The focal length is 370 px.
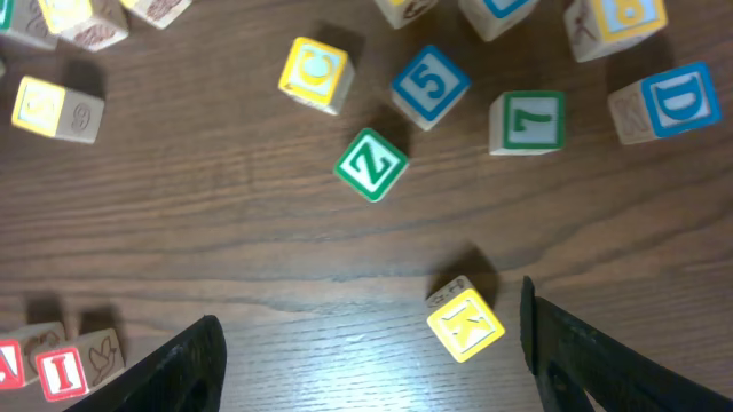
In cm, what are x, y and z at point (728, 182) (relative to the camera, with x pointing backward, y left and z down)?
(-20.7, -20.6, -1.2)

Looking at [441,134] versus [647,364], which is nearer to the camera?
[647,364]

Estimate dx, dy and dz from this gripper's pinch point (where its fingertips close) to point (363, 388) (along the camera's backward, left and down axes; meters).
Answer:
(-0.139, -0.001, 0.081)

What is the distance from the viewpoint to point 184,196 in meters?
0.24

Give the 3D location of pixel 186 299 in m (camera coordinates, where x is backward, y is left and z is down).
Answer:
(-0.244, 0.117, 0.063)

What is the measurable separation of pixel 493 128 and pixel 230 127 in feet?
0.52

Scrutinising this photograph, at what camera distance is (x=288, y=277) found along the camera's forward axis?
0.24 m

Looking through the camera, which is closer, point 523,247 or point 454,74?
point 454,74

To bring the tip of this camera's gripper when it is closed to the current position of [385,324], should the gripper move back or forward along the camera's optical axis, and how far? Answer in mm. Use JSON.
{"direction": "forward", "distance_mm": 135}

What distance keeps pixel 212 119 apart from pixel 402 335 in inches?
7.16

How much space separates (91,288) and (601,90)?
13.72 inches

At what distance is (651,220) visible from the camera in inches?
8.32

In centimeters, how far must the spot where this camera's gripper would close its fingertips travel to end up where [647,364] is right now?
5.9

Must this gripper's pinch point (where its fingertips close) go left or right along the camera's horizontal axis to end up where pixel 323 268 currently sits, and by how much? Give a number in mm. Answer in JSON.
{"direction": "left", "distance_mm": 24}

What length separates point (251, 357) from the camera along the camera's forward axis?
0.790 feet

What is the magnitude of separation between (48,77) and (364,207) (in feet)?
0.76

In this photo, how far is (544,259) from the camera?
21.8cm

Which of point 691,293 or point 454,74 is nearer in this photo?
point 454,74

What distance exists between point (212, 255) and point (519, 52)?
0.744 feet

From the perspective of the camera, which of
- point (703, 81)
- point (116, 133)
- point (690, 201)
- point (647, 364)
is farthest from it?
point (116, 133)

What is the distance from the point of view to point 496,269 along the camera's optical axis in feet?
0.73

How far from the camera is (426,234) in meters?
0.23

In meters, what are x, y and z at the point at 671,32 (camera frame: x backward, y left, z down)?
(-0.207, -0.174, -0.097)

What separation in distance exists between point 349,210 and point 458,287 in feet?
0.26

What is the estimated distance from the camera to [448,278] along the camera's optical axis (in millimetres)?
225

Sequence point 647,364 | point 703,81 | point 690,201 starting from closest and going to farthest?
point 647,364
point 703,81
point 690,201

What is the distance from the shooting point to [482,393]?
0.23 m
